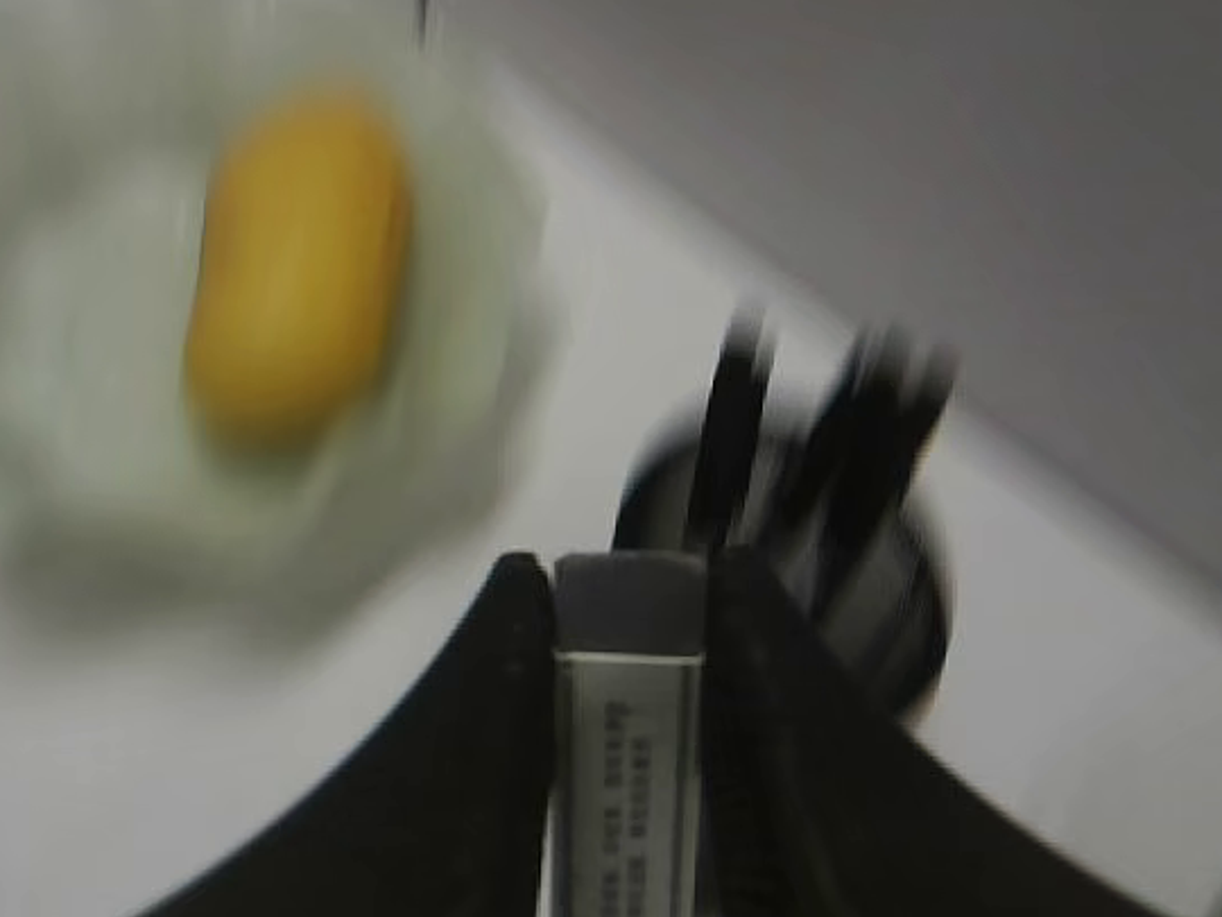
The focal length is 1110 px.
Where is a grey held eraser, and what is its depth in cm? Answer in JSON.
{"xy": [625, 818], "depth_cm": 10.5}
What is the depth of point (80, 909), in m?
0.27
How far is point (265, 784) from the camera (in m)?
0.30
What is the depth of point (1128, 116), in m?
0.32
